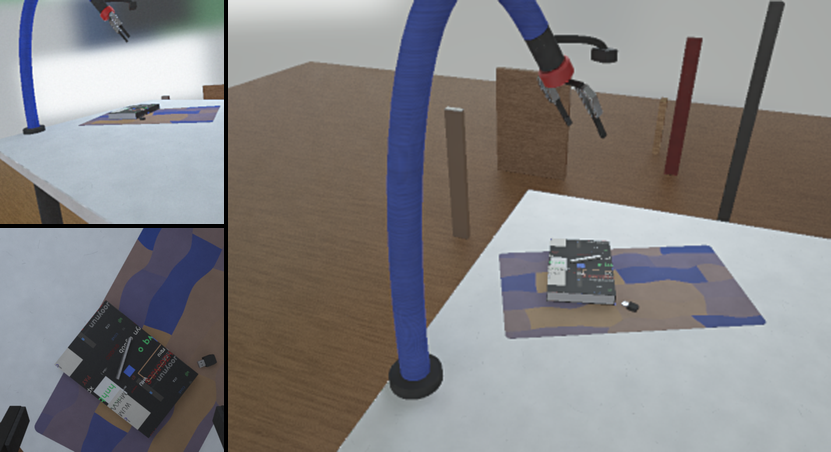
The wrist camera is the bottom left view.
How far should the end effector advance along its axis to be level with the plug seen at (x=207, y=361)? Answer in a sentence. Projected onto the approach axis, the distance from the fingertips to the plug seen at (x=207, y=361) comes to 27.4 cm.
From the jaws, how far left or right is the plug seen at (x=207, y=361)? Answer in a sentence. To line the gripper up with the plug seen at (x=207, y=361), it needs to move 16.2 cm right.
